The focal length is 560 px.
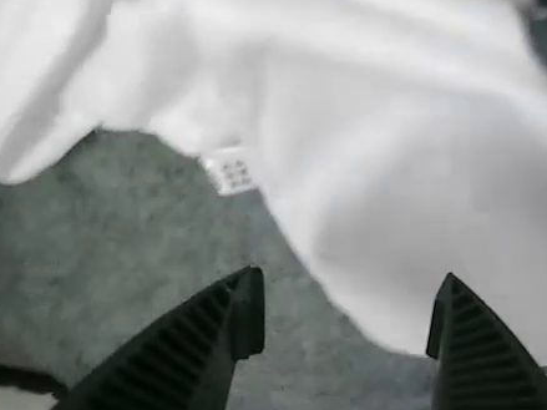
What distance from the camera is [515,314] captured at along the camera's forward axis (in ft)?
0.559

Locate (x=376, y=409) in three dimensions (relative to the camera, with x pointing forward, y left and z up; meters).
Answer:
(0.214, -0.039, -0.078)

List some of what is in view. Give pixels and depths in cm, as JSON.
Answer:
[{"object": "white shirt", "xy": [415, 157], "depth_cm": 14.4}]

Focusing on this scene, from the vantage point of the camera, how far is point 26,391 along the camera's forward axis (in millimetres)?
248

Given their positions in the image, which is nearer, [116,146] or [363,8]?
[363,8]

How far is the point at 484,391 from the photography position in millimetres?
89

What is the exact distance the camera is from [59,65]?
0.486 ft

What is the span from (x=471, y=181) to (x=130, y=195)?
0.323ft

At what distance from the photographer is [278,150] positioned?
0.151m

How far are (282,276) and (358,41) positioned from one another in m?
0.081

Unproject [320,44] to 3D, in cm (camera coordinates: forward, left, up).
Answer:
(13.1, -1.1, 3.8)

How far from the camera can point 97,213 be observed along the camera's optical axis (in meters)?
0.179

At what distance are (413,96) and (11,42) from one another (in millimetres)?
102

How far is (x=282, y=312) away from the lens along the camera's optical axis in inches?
7.50

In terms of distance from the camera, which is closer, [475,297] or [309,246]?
[475,297]

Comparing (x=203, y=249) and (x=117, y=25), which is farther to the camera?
(x=203, y=249)

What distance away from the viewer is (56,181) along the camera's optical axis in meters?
0.173

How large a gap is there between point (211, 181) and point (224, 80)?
33 millimetres
